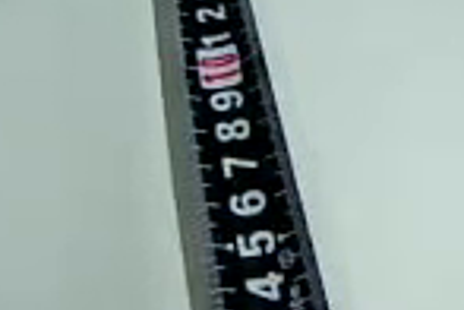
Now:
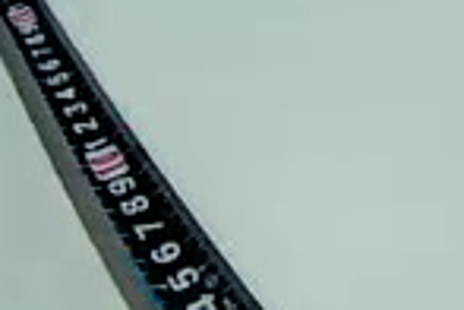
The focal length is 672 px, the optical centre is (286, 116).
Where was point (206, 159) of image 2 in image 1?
[338, 100]
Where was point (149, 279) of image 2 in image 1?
[216, 233]
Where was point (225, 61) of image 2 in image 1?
out of view
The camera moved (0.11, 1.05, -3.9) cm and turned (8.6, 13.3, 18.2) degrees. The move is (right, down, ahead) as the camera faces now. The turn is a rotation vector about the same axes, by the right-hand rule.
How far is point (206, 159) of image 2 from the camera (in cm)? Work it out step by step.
Same point in image 1: (338, 100)
Lens distortion: small
Without the rotation = (338, 100) rotated by (-8.6, -13.3, -18.2) degrees = (192, 210)
Parallax in y = 210 - 159 = 51 px
Pixels from centre = 210 - 116 = 94 px
Depth = (focal length * move down - pixels from centre * move ahead) / parallax = (672 * 1.05 - 94 * (-3.9)) / 51 = (705.6 - (-366.6)) / 51 = 1072.2 / 51 = 21.0 cm
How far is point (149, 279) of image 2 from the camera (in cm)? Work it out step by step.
Same point in image 1: (216, 233)
Lens distortion: too large to triangulate
Depth by eye ≈ 16.8 cm
